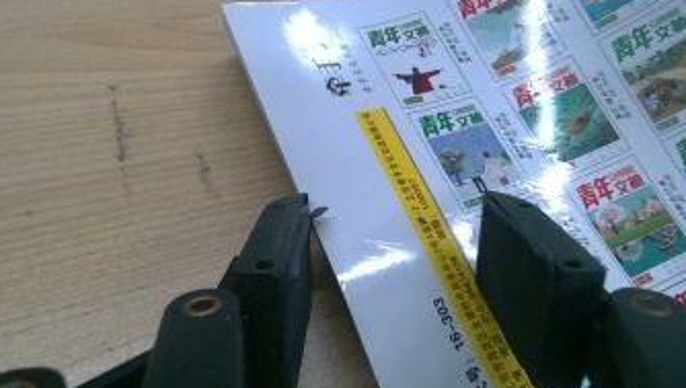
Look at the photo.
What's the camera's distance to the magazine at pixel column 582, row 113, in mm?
Roughly 130 mm from the viewpoint.
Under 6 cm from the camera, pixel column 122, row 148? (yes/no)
no
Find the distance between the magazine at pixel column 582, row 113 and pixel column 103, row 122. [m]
Roughly 0.141 m in a straight line.
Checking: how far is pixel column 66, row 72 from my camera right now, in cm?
Pixel column 66, row 72 sits about 13.9 cm away.
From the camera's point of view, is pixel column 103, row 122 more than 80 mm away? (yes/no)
yes
